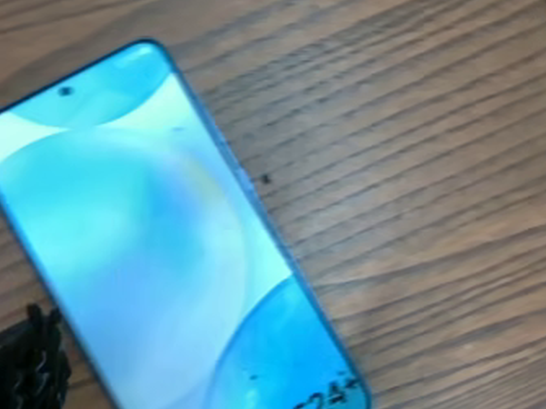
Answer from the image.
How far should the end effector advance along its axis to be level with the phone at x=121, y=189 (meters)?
Approx. 0.088 m
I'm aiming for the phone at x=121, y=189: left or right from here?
Left
